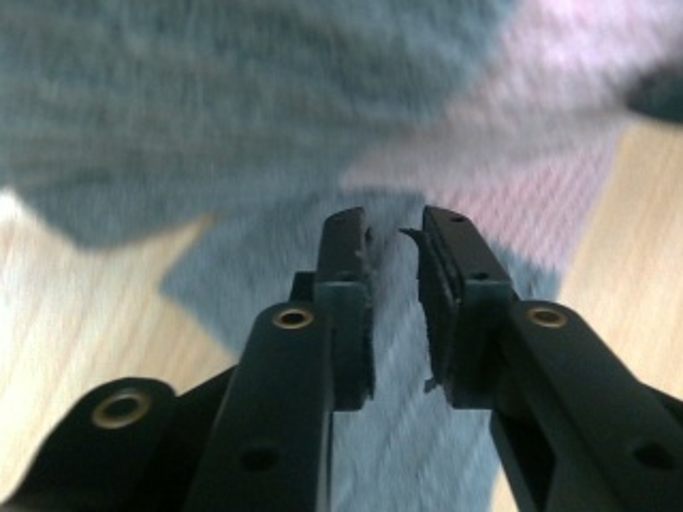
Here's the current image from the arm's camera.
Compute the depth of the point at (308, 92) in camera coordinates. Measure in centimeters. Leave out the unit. 11.9
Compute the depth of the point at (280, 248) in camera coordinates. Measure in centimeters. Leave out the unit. 11.6
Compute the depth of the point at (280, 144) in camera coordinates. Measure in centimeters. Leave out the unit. 11.6
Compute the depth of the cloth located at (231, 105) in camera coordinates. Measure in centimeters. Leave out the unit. 11.5
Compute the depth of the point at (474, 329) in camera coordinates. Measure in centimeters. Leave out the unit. 8.0
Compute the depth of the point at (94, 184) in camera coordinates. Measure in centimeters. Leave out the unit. 10.8
